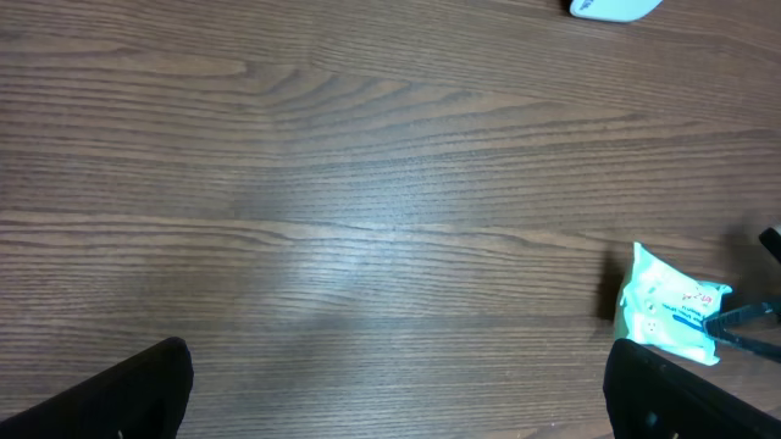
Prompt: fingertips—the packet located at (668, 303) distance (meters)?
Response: 0.342m

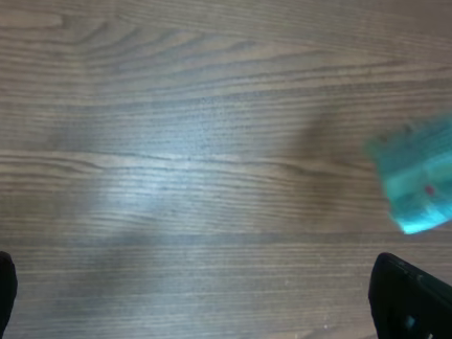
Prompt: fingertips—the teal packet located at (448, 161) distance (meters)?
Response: 0.212m

